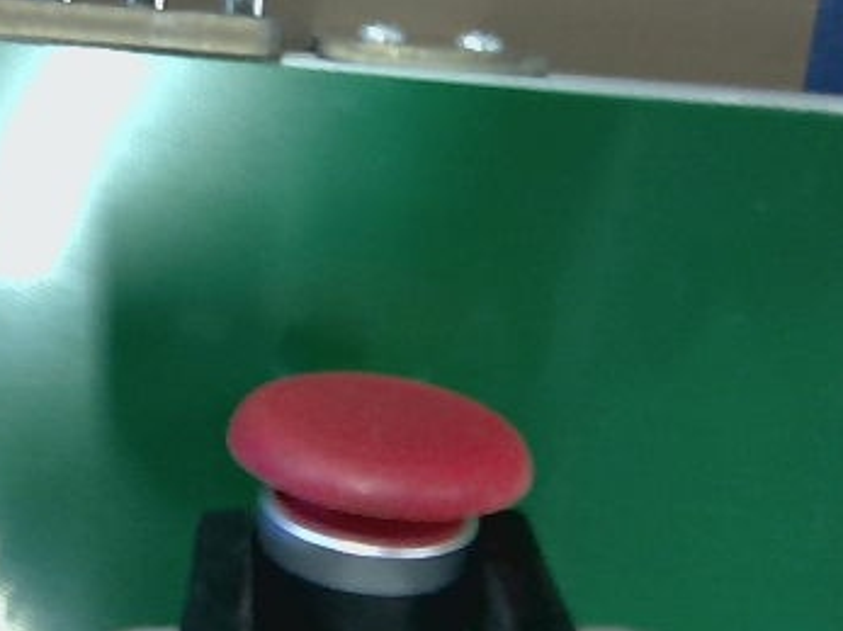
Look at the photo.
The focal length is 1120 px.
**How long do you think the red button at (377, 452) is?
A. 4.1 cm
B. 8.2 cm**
A

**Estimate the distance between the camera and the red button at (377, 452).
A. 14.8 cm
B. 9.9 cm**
A

